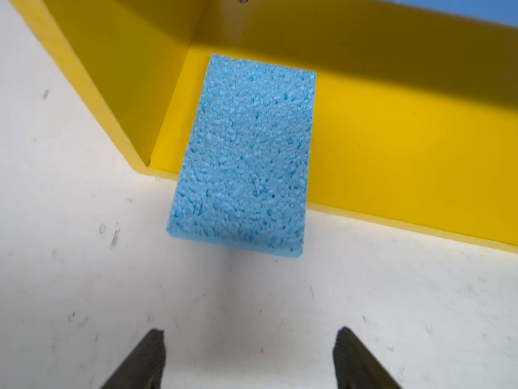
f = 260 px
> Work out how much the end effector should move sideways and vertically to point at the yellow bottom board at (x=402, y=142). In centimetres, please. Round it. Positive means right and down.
11, -3
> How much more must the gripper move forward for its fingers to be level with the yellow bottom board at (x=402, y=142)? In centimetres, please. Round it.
12
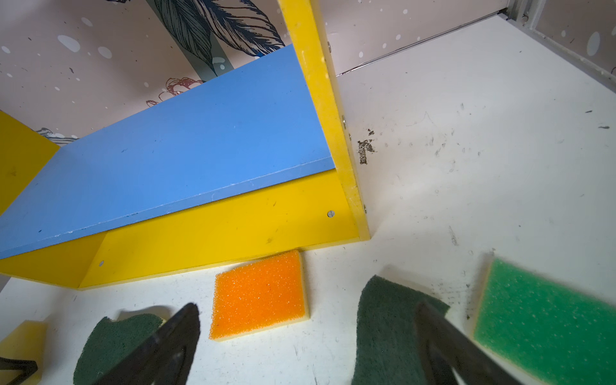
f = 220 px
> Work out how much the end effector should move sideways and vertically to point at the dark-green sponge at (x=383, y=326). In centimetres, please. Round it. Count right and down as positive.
7, 10
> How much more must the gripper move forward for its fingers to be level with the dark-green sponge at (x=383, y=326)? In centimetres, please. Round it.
6
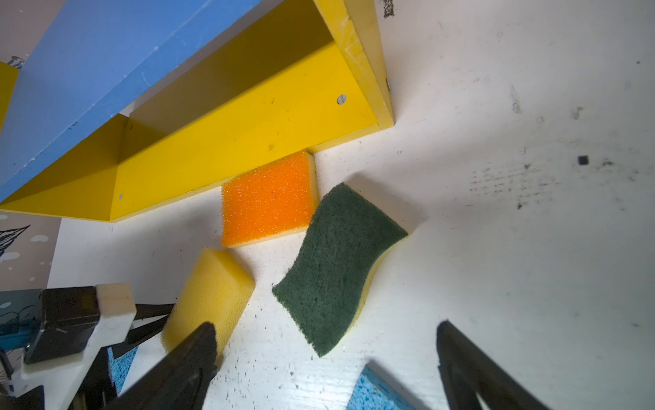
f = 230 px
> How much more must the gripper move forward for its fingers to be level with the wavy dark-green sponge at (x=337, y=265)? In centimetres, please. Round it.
8
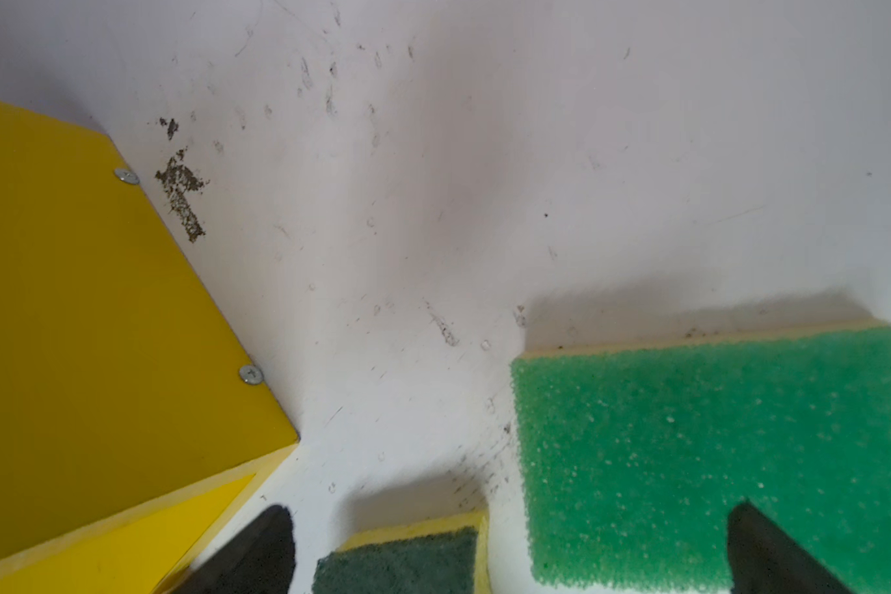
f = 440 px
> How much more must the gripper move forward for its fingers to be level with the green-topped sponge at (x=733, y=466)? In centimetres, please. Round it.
3
